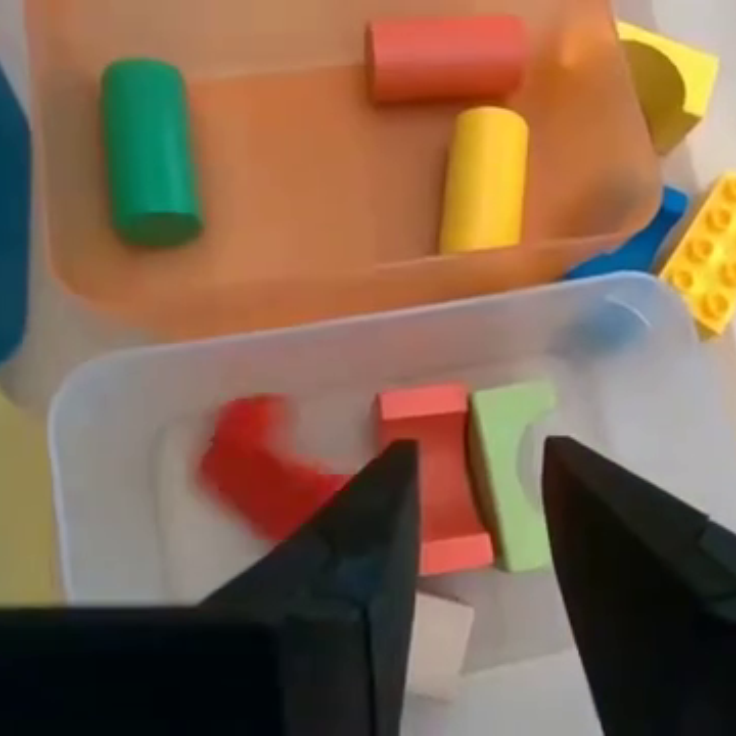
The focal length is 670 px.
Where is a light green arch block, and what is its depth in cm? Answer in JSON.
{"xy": [512, 475], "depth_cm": 22.1}
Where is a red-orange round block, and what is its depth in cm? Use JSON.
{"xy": [446, 58], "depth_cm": 25.6}
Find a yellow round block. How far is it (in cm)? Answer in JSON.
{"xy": [481, 178], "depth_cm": 24.6}
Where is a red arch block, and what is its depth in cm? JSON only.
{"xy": [436, 481], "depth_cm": 23.4}
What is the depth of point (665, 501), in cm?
8.1
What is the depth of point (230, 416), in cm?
23.4
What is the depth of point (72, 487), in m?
0.18
